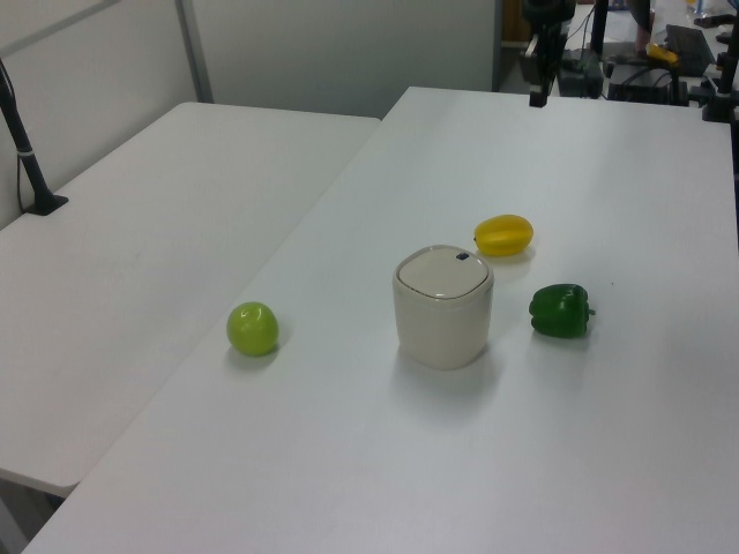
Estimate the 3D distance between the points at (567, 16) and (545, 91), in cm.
11.5
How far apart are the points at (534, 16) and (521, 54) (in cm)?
5.2
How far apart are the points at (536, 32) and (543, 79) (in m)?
0.067
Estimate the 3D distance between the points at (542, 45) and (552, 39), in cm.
2.0
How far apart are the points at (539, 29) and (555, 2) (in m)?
0.039
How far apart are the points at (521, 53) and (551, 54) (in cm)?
5.5
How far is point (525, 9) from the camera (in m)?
0.969
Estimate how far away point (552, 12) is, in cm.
95.0
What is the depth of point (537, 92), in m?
1.034
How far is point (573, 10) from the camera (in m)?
0.964
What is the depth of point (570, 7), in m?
0.956
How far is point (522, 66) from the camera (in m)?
0.989
